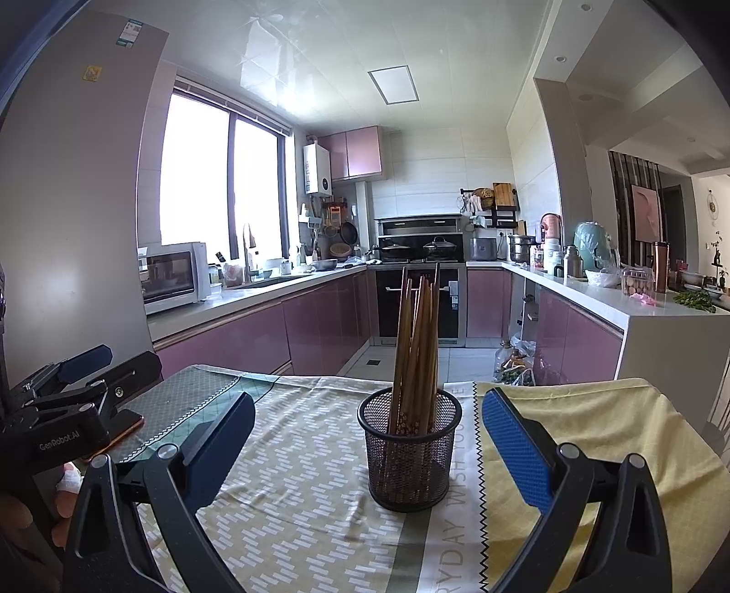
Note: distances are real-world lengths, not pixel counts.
The distance separating the point at 507,370 and the point at 261,455 is roughly 1.4 meters.
Of the point at 261,455 and the point at 292,354, the camera is farther from the point at 292,354.
Relative to the camera, the point at 496,198 sits at a depth of 2.5 meters.
The distance from the camera to the point at 408,244 is 2.7 meters.
